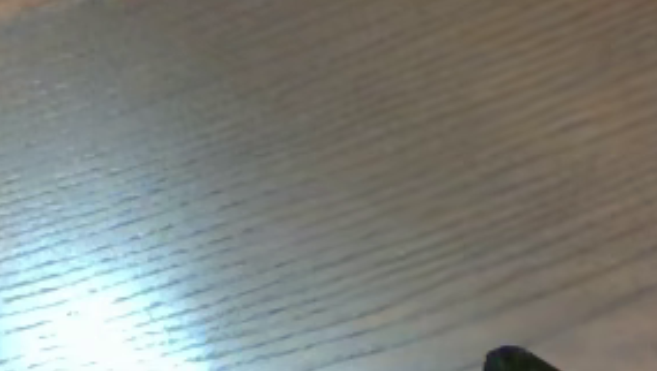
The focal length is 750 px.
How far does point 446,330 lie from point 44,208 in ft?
0.49

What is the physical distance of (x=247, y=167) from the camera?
25.9cm

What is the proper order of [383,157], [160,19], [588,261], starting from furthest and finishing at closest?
[588,261] > [383,157] > [160,19]

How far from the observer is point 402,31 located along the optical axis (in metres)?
0.26

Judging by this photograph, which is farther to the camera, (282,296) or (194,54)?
(282,296)

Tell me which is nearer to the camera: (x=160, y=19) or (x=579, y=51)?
(x=160, y=19)

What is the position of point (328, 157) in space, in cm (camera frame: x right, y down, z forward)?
(-0.1, -1.0, 26.3)

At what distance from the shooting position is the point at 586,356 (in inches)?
11.83

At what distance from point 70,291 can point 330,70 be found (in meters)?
0.12

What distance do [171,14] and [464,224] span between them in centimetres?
12.5

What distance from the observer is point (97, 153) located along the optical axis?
248mm

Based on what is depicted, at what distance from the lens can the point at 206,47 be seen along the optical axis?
245mm

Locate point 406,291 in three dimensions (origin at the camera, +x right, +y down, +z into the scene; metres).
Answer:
(0.026, 0.037, 0.282)

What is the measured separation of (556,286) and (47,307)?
0.596ft

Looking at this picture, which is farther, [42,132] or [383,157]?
[383,157]

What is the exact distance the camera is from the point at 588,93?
10.70 inches

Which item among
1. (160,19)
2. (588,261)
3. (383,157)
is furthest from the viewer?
(588,261)

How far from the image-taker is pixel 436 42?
0.26 metres

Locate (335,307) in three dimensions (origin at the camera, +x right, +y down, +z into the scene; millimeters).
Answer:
(1, 43, 279)

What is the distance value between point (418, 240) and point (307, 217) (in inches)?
1.56

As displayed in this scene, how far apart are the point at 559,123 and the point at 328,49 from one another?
8.2cm

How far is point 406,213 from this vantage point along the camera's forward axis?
27.3 cm

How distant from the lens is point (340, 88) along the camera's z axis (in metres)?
0.26
